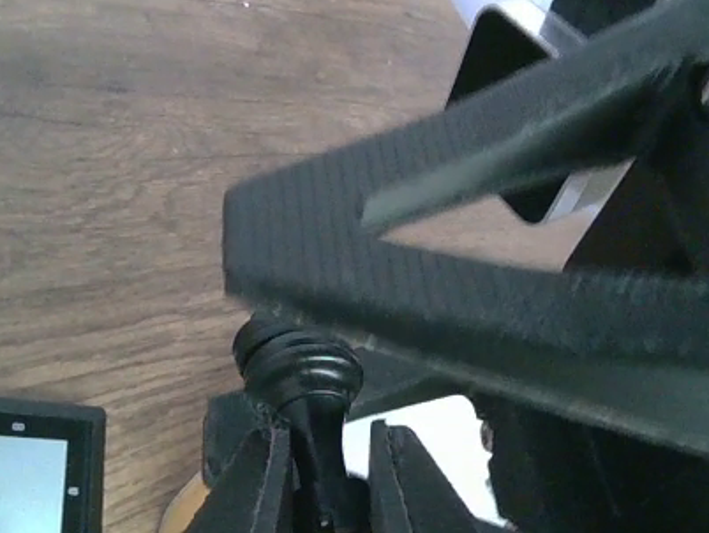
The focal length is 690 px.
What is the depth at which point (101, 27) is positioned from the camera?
36.0cm

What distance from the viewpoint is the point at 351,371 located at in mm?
104

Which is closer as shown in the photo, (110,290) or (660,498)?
(660,498)

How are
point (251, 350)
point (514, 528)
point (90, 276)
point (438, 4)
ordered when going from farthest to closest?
point (438, 4)
point (90, 276)
point (514, 528)
point (251, 350)

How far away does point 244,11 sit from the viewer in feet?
1.486

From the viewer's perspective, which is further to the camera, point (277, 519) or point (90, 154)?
point (90, 154)

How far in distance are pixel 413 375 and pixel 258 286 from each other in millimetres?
73

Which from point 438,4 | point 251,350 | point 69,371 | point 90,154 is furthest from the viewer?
point 438,4

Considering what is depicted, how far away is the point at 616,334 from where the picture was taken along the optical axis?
66mm

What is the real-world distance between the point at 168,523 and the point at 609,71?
233 millimetres

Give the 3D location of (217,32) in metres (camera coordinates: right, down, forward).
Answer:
(-0.086, -0.147, 0.423)

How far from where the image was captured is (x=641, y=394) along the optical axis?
0.067 m

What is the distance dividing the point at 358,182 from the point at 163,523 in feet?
0.720

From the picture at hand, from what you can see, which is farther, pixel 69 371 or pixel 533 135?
pixel 69 371

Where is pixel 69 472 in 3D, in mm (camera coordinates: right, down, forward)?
(-95, 68, 231)

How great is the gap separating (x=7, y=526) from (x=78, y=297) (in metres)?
0.096

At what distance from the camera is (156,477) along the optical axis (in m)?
0.267

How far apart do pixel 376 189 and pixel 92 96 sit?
0.299 meters

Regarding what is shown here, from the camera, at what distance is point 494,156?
84 mm

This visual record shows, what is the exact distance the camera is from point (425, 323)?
2.70 inches

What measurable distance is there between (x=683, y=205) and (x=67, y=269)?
9.89 inches

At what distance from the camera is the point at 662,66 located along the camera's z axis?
0.087 m

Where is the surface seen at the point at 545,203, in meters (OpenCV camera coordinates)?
(0.045, -0.015, 0.163)
